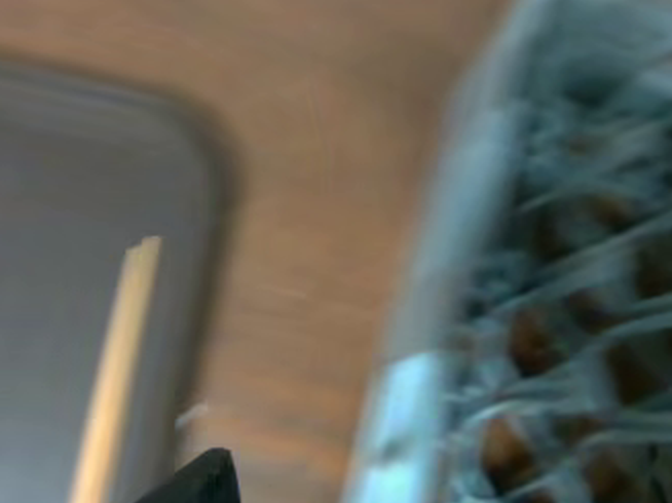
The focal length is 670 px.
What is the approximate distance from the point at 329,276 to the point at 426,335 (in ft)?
0.247

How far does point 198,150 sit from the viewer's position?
0.334 meters

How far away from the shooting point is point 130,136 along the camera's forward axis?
33.0 cm

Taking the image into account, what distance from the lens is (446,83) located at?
355 mm

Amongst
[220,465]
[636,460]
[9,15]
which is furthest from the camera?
[9,15]

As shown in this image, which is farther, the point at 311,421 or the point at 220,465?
the point at 311,421

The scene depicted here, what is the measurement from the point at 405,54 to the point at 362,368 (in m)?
0.168

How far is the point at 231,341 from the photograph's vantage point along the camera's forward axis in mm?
317

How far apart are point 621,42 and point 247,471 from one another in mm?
253

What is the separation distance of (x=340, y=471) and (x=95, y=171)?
0.179 metres

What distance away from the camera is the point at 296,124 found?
0.343m

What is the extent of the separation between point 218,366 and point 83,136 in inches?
4.91

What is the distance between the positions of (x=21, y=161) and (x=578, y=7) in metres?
0.255

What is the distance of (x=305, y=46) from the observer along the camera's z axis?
352 mm

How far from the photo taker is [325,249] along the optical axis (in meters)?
0.330

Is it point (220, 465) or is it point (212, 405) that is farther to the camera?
point (212, 405)

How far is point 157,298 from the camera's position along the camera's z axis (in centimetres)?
31.6

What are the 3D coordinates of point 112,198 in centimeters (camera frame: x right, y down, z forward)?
(-10.1, -2.4, 32.4)

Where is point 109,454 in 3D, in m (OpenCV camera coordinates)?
(-0.095, 0.087, 0.300)

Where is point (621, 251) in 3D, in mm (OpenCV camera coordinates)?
(147, 0, 326)

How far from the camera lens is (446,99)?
0.353 meters

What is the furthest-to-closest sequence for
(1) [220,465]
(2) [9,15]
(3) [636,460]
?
(2) [9,15] > (3) [636,460] > (1) [220,465]

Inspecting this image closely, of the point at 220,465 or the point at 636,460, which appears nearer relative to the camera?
the point at 220,465
